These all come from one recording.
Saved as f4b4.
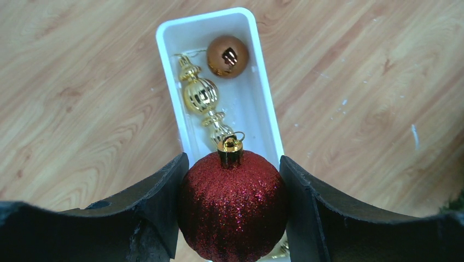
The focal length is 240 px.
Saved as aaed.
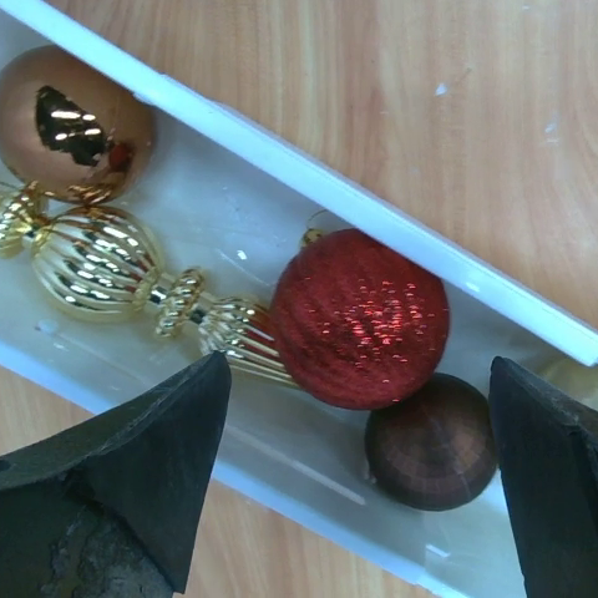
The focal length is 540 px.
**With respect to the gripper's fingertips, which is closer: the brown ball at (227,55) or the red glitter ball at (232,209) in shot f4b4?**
The red glitter ball

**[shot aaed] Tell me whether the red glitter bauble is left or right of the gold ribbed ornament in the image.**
Right

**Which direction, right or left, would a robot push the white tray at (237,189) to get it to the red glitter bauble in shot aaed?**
Right

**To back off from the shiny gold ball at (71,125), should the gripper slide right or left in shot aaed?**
Right

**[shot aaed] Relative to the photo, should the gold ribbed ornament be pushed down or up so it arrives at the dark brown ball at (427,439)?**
Down

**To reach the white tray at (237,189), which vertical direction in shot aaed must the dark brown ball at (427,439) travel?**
Up

